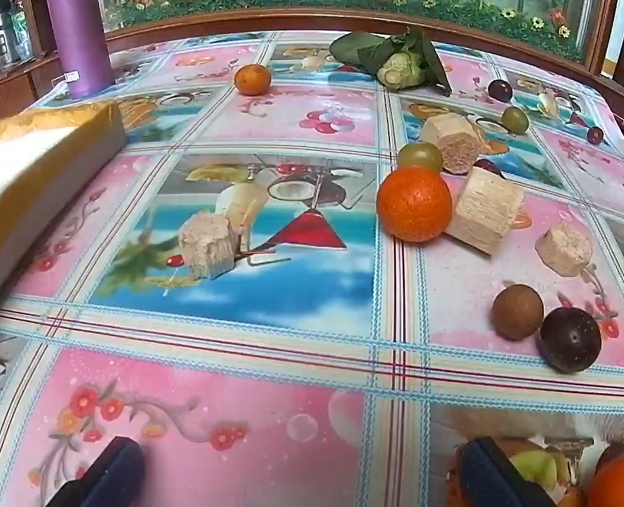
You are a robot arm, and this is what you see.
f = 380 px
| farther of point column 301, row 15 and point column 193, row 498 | point column 301, row 15 |
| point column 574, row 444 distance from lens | 10.1 centimeters |
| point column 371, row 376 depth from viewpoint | 12.3 centimeters |
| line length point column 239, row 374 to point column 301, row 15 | 119.7 centimeters |
